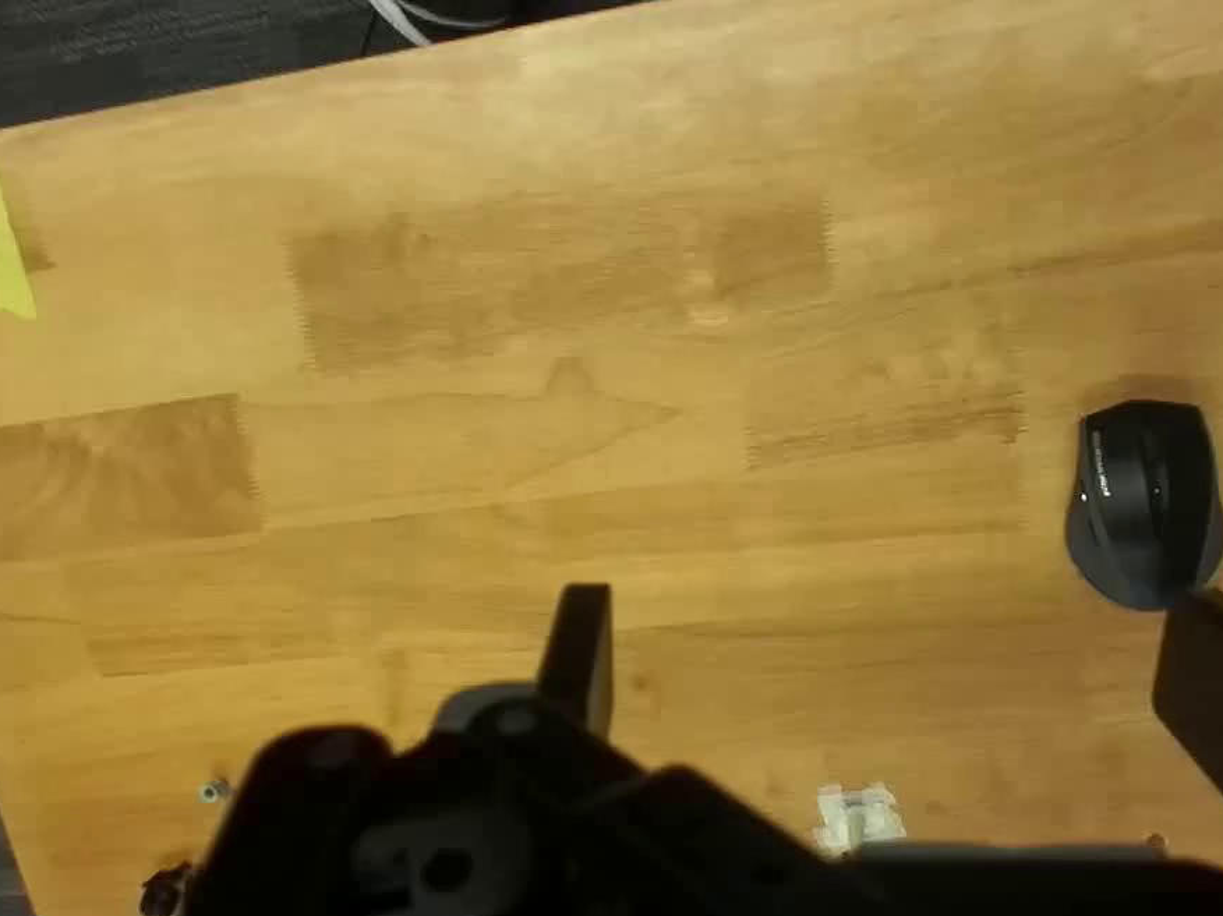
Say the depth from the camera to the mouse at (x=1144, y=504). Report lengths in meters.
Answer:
0.464
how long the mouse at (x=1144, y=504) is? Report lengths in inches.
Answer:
3.9
